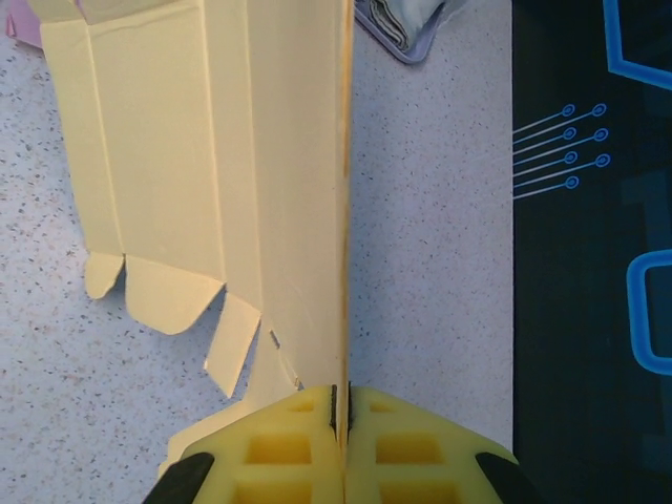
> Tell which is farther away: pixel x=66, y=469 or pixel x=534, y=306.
pixel x=534, y=306
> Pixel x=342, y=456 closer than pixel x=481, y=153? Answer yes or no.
yes
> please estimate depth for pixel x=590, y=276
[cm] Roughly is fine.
50cm
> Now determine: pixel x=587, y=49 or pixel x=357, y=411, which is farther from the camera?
pixel x=587, y=49
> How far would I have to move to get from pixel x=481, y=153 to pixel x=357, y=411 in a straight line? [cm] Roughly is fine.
57cm
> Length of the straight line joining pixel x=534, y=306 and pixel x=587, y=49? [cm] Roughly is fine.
37cm
